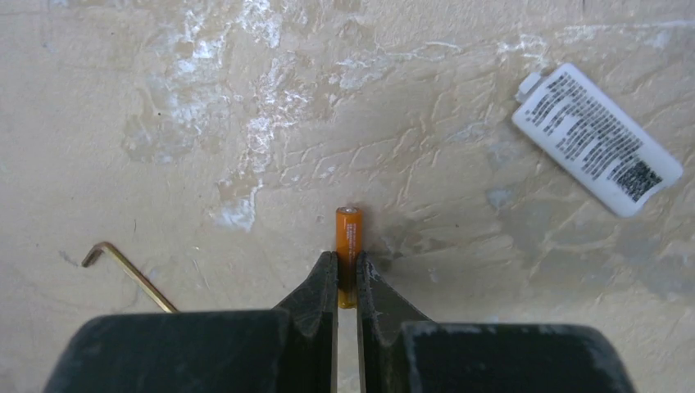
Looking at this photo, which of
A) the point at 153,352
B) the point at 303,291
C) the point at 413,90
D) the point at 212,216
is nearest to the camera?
the point at 153,352

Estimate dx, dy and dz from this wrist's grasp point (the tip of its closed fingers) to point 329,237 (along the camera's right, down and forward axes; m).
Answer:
(-0.009, -0.010, 0.005)

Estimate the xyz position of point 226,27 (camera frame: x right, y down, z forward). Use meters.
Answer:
(-0.050, -0.069, 0.140)

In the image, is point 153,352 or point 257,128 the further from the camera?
point 257,128

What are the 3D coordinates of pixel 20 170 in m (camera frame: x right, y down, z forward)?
(-0.175, -0.016, 0.185)

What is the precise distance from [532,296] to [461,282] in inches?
1.08

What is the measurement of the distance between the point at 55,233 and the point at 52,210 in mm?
14

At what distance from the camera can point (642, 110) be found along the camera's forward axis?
4.54 inches

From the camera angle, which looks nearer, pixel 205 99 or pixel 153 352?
pixel 153 352

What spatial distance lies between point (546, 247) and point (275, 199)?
0.361 feet

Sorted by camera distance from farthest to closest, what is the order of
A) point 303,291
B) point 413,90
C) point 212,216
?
point 212,216
point 413,90
point 303,291

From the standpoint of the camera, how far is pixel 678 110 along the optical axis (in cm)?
11.3

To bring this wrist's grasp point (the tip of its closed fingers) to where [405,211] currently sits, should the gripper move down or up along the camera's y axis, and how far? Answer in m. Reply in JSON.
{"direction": "up", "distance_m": 0.022}

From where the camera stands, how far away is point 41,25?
0.16 metres

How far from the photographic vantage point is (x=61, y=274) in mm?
198

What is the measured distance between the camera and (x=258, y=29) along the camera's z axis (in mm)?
137

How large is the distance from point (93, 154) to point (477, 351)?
7.82 inches

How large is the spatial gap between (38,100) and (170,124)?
0.07 m

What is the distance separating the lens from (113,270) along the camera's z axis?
188 millimetres

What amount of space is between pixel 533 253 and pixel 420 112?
0.225 feet

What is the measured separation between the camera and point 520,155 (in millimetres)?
127

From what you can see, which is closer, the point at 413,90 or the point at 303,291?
the point at 303,291

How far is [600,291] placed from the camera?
0.438ft

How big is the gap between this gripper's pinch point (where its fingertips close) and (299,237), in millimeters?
26

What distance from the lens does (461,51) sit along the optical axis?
0.404 ft

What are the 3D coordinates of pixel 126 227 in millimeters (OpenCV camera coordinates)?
(-115, 13, 178)

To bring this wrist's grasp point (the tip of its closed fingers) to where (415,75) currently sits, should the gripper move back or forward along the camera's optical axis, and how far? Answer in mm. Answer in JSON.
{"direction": "back", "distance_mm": 20}
